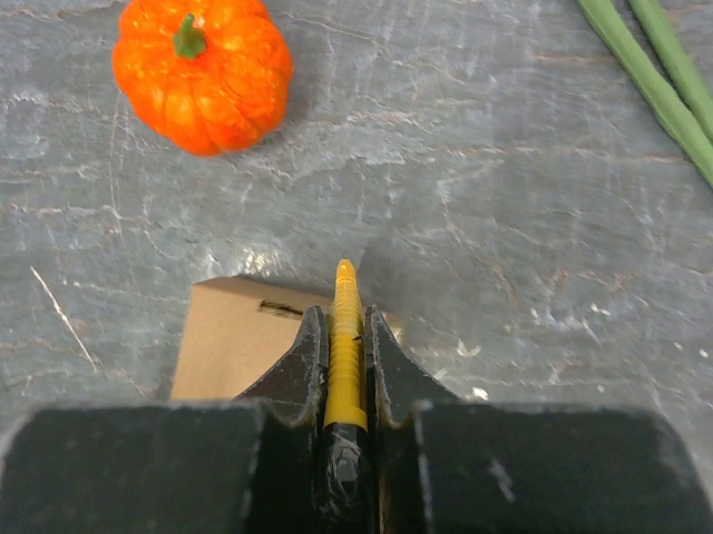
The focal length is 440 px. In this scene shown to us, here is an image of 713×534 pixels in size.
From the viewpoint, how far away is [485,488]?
0.031 metres

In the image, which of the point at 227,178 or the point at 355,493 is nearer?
the point at 355,493

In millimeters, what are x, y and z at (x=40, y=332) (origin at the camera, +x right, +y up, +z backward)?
(-176, -36, -241)

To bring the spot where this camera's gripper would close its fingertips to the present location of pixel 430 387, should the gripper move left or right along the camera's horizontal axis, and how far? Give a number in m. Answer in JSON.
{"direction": "right", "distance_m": 0.017}

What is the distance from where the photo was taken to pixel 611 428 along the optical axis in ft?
0.109

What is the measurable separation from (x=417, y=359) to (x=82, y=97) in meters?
0.232

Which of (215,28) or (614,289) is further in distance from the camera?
(614,289)

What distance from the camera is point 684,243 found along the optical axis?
22.3 cm

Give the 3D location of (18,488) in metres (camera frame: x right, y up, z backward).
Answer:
(-0.024, -0.016, -0.031)

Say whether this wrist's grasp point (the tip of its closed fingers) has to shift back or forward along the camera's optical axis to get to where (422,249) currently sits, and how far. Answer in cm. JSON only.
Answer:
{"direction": "forward", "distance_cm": 8.0}

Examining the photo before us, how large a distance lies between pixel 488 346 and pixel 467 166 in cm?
9.5

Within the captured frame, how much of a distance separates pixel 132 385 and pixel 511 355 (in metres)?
0.207

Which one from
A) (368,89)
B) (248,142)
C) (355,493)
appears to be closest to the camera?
(355,493)

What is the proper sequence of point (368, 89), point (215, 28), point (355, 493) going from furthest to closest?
point (368, 89)
point (215, 28)
point (355, 493)

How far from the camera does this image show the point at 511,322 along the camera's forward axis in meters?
0.228

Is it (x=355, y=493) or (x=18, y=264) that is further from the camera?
(x=18, y=264)

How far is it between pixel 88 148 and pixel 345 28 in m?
0.154

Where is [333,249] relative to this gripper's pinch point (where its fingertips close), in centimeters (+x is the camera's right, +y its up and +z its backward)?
(-0.9, 2.8, -8.2)

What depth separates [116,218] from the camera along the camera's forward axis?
0.237 m

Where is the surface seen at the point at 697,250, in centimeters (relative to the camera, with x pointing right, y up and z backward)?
(17.7, 0.9, -22.2)

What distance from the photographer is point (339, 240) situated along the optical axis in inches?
9.11

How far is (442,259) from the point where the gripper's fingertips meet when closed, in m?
0.096

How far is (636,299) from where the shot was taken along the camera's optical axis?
224 mm

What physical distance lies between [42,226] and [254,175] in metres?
0.123

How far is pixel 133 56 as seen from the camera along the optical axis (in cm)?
18.3

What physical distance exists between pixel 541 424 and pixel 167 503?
0.028 m

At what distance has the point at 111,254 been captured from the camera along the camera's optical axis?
9.36 inches
